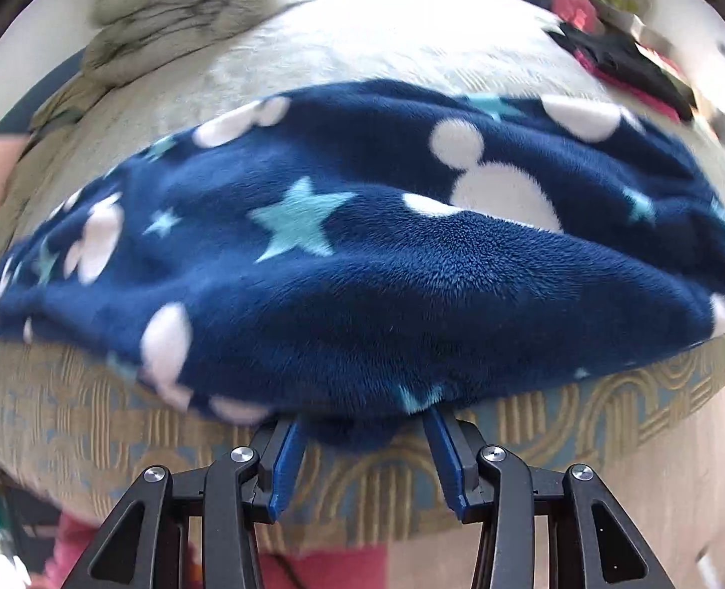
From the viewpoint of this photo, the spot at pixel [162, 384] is 12cm away.
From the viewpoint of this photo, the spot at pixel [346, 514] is 12cm away.
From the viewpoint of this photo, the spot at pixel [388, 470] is 13cm away.
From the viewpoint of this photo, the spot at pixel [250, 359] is 10cm away.
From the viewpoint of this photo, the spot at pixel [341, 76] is 30cm away.
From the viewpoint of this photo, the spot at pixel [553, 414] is 13cm away.
